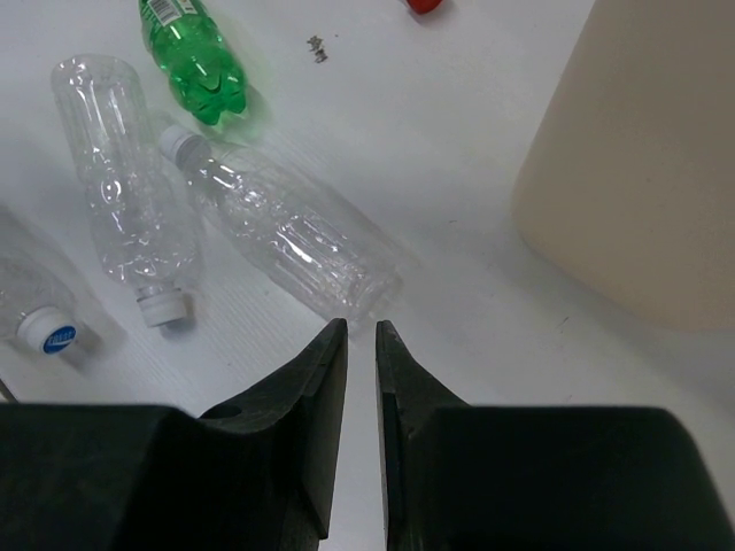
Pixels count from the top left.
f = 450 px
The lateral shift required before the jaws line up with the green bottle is 13 cm to the left.
